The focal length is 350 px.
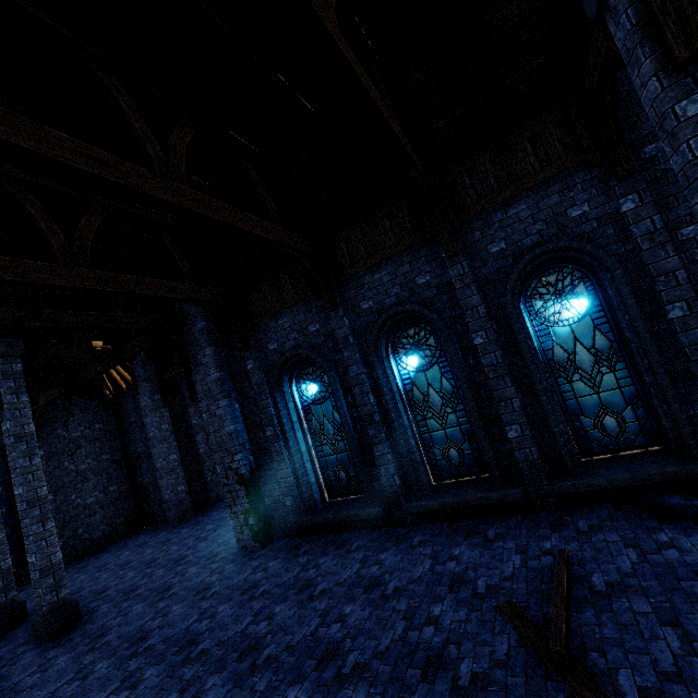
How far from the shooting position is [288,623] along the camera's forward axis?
573 centimetres

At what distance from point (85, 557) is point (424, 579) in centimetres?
1636

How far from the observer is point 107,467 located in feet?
55.9

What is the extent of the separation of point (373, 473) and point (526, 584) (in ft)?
12.9

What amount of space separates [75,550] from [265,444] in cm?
1231

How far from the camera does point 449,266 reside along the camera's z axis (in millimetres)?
7277

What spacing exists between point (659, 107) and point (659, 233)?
279cm

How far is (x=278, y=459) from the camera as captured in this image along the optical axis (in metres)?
9.53

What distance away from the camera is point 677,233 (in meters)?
5.68

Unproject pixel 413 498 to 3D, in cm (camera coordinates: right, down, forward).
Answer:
(143, 331, 770)

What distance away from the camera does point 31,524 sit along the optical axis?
838 centimetres

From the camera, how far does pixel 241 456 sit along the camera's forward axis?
973 centimetres

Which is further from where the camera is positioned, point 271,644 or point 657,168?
point 657,168

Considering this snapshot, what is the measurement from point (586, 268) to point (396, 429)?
4.87 meters

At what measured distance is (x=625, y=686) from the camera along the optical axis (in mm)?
3172

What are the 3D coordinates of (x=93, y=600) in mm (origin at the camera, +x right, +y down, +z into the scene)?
(-7042, 6922, 9609)

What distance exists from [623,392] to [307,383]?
695cm

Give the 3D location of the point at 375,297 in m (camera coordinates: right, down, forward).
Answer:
(0.62, -1.21, 8.13)

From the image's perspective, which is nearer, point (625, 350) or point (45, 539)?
point (625, 350)

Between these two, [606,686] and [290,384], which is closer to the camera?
[606,686]

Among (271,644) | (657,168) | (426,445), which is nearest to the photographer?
(271,644)

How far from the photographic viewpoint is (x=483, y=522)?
275 inches

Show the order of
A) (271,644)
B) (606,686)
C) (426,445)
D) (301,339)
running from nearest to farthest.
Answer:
(606,686) → (271,644) → (426,445) → (301,339)
